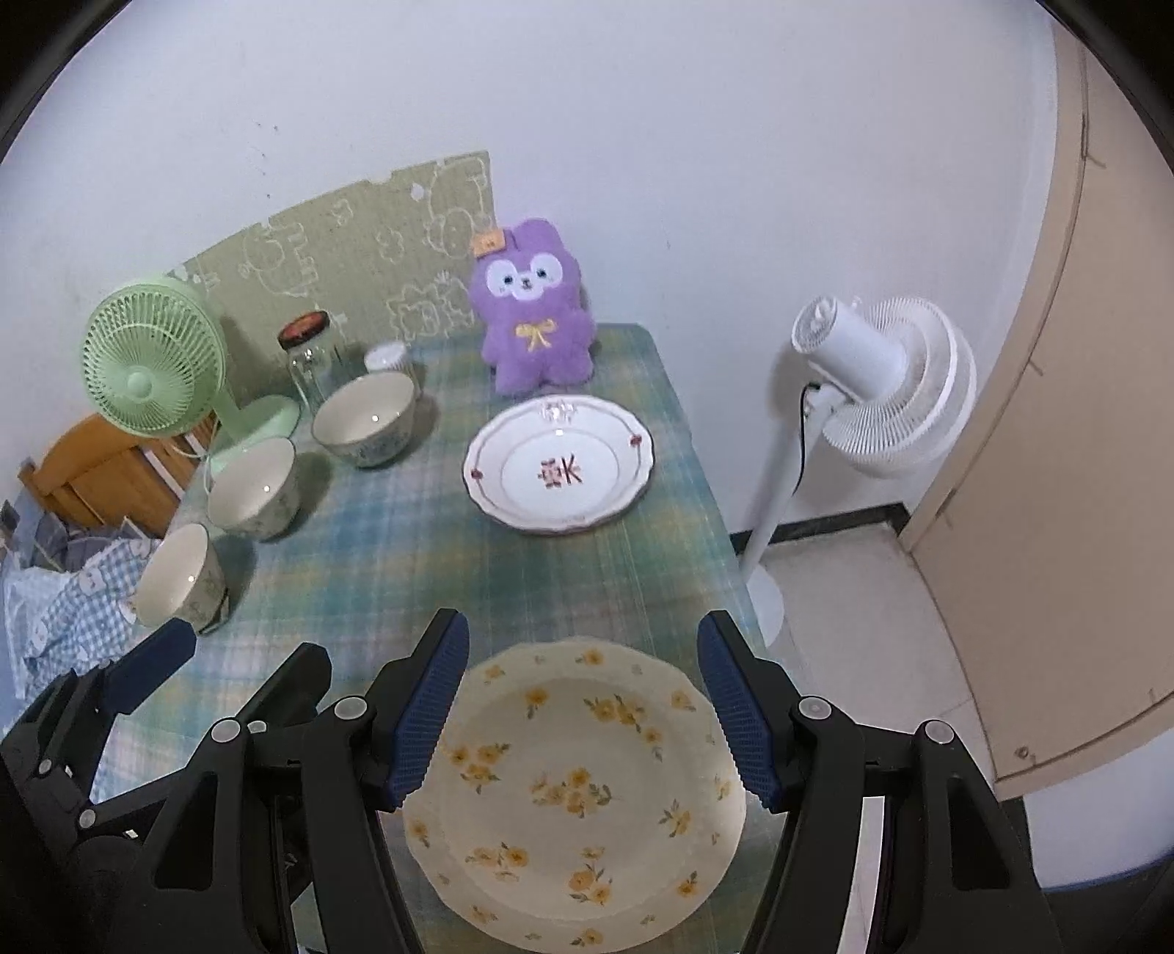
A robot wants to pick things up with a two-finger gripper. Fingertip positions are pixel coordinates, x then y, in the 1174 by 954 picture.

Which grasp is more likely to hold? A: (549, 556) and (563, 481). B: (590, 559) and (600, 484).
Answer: A

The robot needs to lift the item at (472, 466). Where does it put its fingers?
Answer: [[534, 553], [555, 479]]

